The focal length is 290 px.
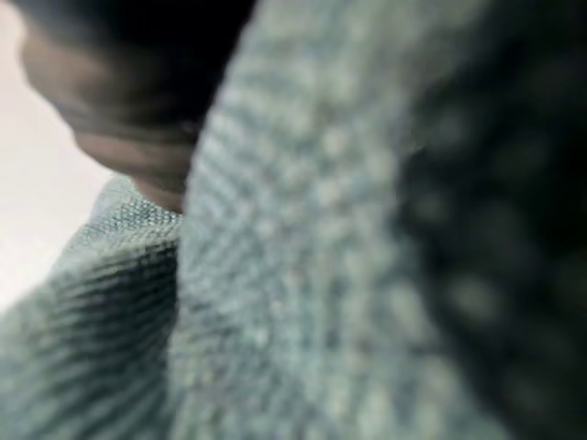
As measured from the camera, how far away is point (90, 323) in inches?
1.72

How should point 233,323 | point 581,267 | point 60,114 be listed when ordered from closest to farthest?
1. point 581,267
2. point 233,323
3. point 60,114

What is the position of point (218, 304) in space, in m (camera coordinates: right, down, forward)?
(-0.011, 0.012, 0.049)

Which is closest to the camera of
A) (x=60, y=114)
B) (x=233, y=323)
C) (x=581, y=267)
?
(x=581, y=267)

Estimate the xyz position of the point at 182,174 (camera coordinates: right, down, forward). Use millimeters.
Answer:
(-25, -15, 73)

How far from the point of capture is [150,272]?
5.6 centimetres

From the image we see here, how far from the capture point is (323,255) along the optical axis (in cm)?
4.7

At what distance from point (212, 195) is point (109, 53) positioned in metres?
0.024

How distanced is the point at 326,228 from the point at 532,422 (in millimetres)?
37

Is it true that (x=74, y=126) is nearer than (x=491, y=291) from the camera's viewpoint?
No

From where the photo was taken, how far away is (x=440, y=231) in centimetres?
4.0

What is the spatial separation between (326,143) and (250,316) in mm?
38

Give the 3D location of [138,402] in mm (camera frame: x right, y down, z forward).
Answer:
(-23, 28, 47)

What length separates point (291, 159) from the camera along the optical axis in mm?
51

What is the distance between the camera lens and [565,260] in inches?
1.09

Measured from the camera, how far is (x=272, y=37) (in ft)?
0.167

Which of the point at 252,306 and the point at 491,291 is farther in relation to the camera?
the point at 252,306

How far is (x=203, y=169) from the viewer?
48mm

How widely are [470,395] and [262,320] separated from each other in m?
0.038

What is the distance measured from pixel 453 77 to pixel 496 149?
12 mm

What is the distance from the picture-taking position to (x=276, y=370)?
41 mm
